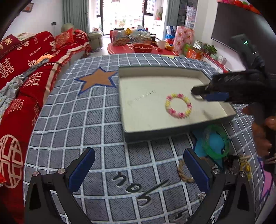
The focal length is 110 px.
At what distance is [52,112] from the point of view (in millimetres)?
204

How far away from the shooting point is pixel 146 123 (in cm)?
19.8

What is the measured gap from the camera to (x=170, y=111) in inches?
8.29

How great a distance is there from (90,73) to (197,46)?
2.72 meters

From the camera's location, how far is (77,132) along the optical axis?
0.18 meters

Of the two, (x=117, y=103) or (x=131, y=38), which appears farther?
(x=131, y=38)

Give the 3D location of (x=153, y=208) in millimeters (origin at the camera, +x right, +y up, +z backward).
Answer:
(21, -128, -110)

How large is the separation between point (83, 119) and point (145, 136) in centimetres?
13.2

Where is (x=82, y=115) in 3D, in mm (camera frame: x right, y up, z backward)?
(-120, 6, -204)

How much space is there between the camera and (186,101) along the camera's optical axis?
0.23 metres

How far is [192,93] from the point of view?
0.863 ft

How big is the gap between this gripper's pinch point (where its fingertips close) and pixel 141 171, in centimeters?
4.8

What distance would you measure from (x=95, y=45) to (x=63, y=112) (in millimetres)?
2412

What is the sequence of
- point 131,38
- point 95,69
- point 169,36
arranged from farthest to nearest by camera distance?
point 169,36 > point 131,38 > point 95,69

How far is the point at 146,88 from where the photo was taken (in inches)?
10.25

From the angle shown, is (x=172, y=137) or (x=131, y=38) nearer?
(x=172, y=137)

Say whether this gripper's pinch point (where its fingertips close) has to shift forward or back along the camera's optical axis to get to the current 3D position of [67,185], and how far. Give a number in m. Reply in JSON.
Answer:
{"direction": "back", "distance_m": 0.079}

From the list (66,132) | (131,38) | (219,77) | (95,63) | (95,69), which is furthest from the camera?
(131,38)

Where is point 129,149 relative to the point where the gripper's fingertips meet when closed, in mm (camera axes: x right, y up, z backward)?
(-16, -16, -37)

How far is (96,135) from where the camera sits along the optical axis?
0.18 meters

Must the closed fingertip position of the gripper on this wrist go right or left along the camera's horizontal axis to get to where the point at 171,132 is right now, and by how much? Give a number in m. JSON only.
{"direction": "right", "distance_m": 0.053}

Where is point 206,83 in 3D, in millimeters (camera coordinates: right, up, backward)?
(231, 119, -298)

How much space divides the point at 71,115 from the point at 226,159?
13.56 inches

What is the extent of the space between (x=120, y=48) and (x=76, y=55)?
35.20 inches

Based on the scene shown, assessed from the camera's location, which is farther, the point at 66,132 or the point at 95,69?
the point at 95,69

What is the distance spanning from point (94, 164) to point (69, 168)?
8.8 centimetres

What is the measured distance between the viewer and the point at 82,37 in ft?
4.41
